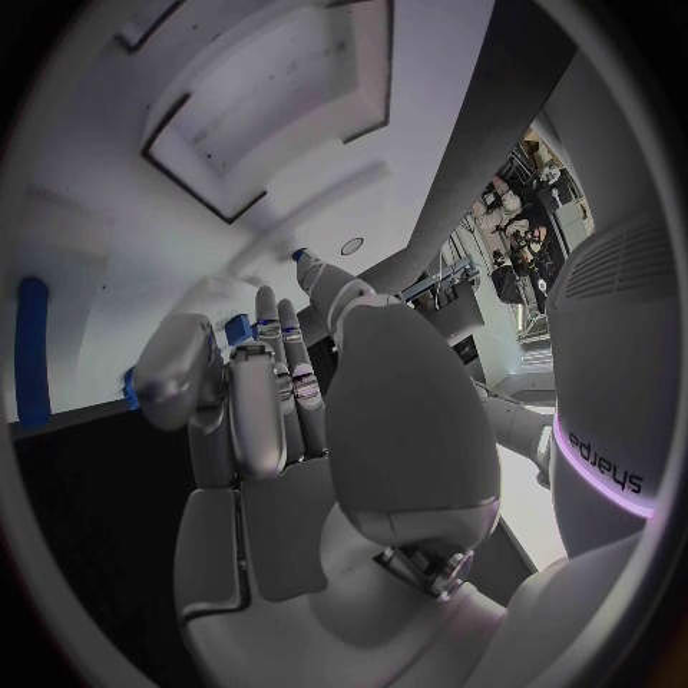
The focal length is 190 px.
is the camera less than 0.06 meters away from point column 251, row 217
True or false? false
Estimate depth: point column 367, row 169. That's 0.092 meters.
